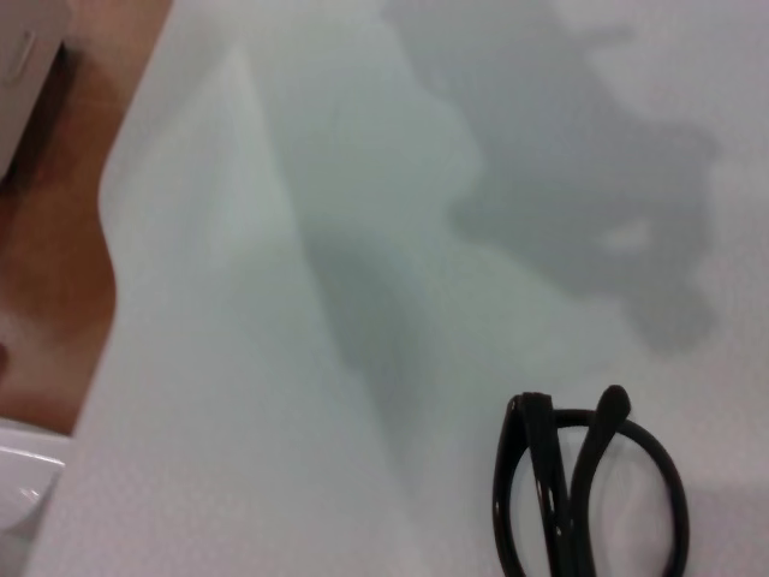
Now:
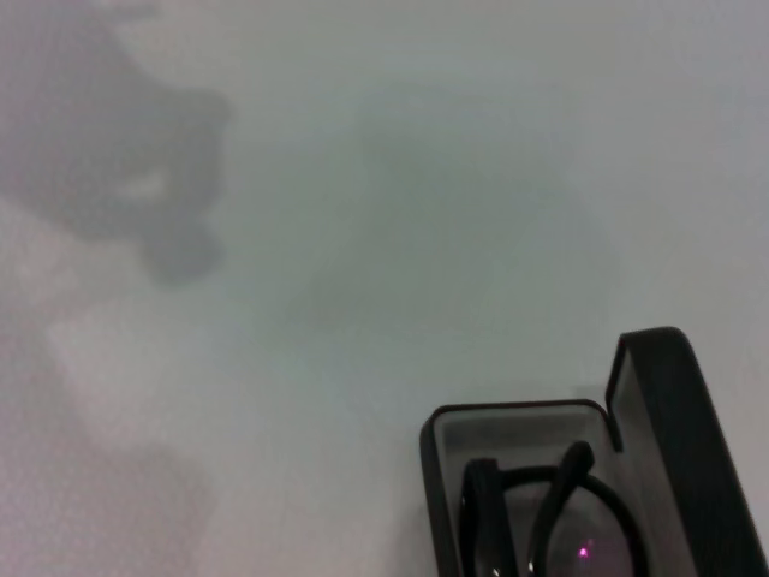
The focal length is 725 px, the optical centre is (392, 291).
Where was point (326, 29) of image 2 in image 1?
out of view
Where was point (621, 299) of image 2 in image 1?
out of view
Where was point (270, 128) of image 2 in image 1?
[745, 175]
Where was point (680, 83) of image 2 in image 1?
out of view
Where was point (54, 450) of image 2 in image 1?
[527, 523]
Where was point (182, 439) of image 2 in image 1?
[652, 535]
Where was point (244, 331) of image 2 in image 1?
[718, 418]
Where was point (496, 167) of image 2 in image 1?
out of view
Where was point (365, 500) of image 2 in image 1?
out of view
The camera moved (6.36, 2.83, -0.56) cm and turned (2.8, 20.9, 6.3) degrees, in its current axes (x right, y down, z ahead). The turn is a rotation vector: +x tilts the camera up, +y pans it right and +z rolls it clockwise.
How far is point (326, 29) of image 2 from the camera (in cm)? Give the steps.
Same point in image 1: out of view, so can't triangulate
Depth: about 30.5 cm
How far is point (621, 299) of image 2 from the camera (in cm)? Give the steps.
Same point in image 1: out of view, so can't triangulate
Depth: about 28.2 cm
